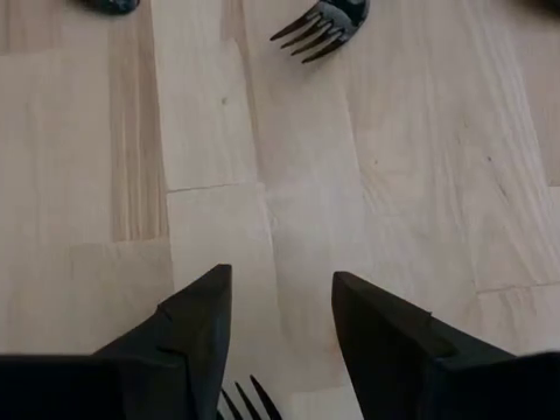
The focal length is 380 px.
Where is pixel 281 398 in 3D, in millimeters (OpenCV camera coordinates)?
(1, 83, 166)

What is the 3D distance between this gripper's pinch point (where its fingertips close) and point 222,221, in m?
0.073

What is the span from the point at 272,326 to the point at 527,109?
169mm

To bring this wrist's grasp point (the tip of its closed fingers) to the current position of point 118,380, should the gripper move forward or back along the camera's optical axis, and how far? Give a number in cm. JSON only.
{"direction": "back", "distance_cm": 7.5}

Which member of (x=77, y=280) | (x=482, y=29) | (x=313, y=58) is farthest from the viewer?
(x=482, y=29)

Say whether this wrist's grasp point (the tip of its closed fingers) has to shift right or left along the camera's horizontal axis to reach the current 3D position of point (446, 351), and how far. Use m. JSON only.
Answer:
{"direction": "right", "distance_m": 0.025}

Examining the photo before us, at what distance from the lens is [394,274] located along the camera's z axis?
0.594ft

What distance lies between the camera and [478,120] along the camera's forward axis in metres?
0.198

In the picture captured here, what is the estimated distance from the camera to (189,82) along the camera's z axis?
185 mm

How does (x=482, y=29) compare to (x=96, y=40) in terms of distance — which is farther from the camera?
(x=482, y=29)

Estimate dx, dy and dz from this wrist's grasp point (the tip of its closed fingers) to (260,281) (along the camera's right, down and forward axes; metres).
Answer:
(-0.011, 0.014, 0.064)

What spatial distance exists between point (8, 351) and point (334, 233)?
0.510 ft

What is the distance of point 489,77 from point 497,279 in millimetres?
102

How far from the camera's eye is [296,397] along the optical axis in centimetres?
16.7

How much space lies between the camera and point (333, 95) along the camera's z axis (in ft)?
0.629

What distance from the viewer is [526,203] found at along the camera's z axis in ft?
0.636

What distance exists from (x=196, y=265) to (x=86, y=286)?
50 millimetres

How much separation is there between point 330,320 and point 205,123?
11.0cm

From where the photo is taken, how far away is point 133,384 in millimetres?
36

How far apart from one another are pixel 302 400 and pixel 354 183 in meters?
0.102

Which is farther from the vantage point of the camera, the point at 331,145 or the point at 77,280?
the point at 331,145

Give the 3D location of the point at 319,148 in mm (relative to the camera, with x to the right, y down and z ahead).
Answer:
(19, -30, 187)

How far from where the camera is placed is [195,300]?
7.8cm

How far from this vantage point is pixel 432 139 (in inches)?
7.63

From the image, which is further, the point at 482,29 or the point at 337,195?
the point at 482,29

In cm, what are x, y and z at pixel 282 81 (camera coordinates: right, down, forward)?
(0.1, -6.4, 19.0)

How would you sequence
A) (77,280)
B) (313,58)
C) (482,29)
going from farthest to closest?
(482,29), (313,58), (77,280)
